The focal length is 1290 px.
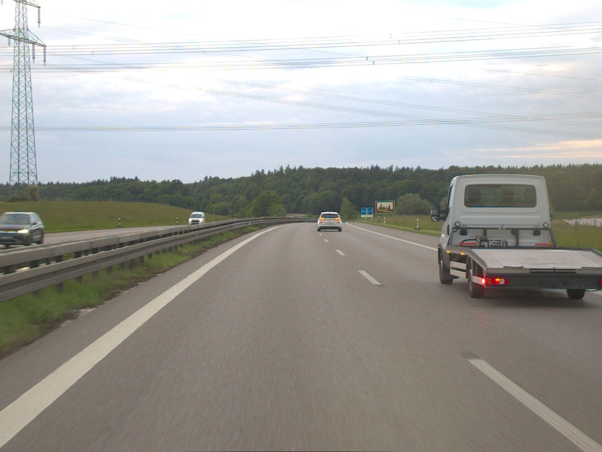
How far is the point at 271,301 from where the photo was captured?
68.7ft

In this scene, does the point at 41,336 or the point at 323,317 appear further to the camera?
the point at 323,317

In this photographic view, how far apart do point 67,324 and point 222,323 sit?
2004 mm

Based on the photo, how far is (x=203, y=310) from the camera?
1905 centimetres

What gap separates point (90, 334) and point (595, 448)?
8.16 meters

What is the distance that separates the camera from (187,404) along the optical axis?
996 cm

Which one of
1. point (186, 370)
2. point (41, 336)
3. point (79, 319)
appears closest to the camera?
point (186, 370)

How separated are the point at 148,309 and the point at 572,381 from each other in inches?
346

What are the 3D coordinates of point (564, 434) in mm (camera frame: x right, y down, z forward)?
(1785, 1403, 8769)

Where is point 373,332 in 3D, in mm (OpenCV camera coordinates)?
(887, 1291, 15850)

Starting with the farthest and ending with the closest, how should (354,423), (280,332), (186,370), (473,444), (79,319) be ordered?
(79,319) → (280,332) → (186,370) → (354,423) → (473,444)

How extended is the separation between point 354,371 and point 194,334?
12.3 ft

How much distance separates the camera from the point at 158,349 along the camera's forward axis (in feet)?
45.4

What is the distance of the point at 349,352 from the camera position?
13661mm

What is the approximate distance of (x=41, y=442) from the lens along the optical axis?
835 cm

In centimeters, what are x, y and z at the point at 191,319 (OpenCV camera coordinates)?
(-148, 126, 1739)

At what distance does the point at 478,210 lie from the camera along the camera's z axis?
77.4ft

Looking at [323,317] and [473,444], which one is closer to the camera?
[473,444]

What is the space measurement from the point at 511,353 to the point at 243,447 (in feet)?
20.1

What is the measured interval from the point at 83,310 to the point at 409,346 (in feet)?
19.6

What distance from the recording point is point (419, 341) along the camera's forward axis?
48.8ft

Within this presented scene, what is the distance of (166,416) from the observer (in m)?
9.39

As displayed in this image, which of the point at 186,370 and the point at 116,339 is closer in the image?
the point at 186,370
